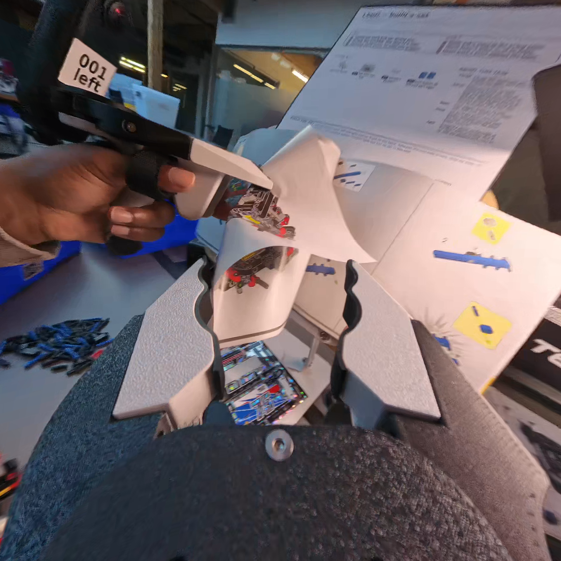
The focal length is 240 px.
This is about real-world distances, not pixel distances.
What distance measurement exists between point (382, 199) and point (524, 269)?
142mm

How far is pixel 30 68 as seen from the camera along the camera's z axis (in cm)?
16.0

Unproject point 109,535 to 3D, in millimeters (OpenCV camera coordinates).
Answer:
(-28, 42, 38)

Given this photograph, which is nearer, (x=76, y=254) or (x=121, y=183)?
(x=121, y=183)

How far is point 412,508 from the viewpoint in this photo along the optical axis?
41 mm

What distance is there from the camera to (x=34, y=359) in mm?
312

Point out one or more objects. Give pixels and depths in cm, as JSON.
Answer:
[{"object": "sticker sheet", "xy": [261, 388], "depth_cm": 36.3}]

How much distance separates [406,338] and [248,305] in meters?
0.094

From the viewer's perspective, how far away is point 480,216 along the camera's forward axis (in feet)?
0.747

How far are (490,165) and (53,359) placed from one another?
1.878 feet

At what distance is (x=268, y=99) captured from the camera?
4496 mm

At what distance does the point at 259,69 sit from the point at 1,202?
617.7 cm

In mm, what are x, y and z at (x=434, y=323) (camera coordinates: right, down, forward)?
(153, 43, 234)

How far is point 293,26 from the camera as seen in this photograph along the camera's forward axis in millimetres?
3827

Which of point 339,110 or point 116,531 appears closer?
point 116,531

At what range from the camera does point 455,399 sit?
0.204 feet

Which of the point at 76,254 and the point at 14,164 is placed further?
the point at 76,254

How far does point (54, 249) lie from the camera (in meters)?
0.208
